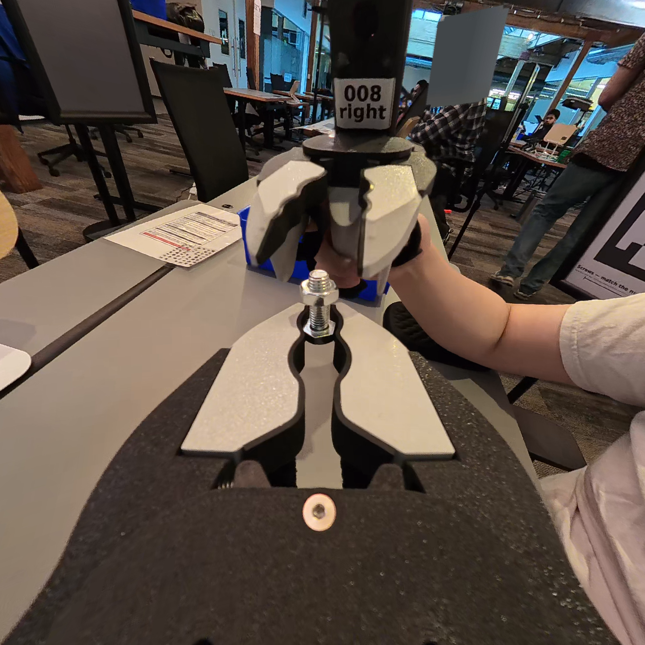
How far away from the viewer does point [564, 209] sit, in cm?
177.5 centimeters
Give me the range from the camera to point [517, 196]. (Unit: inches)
183.4 inches
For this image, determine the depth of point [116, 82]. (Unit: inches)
25.7 inches
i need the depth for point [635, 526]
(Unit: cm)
24.2 centimeters
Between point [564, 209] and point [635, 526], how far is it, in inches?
87.3 inches
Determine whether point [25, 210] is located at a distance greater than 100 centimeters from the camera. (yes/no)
Yes
